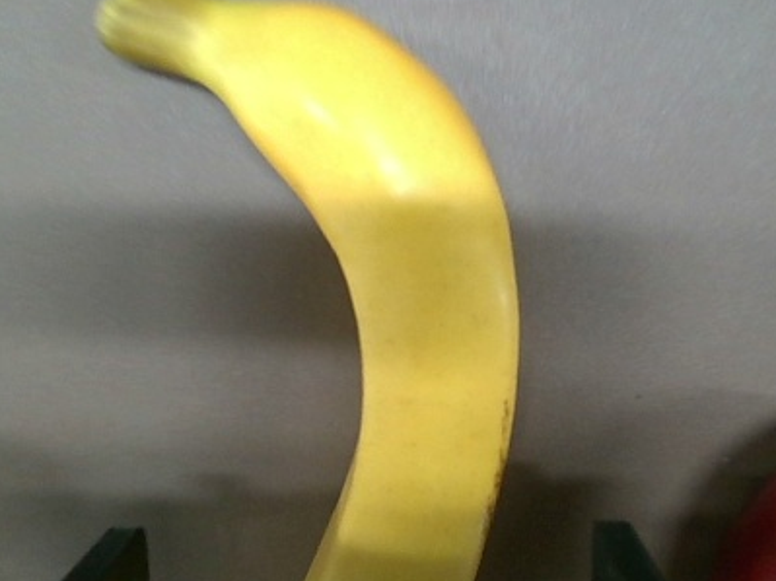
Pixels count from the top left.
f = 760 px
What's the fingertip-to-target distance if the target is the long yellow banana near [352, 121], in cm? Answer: 9.1
